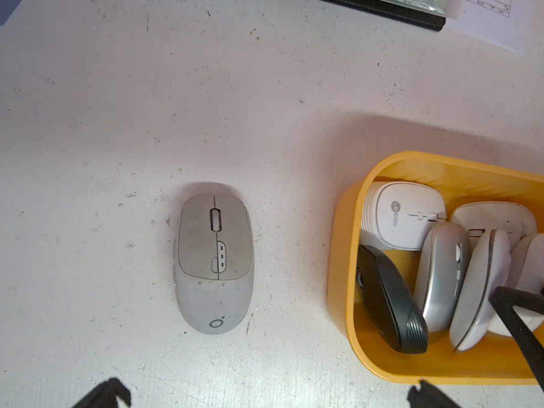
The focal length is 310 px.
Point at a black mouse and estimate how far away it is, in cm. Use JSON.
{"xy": [395, 314], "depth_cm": 23.6}
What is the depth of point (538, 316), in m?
0.24
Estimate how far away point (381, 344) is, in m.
0.26
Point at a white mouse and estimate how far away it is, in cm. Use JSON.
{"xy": [213, 242], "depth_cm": 23.4}
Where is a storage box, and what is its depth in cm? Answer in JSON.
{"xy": [465, 181], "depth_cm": 26.8}
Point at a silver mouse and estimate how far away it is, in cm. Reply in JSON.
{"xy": [443, 264], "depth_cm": 27.0}
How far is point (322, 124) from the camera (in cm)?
28.8
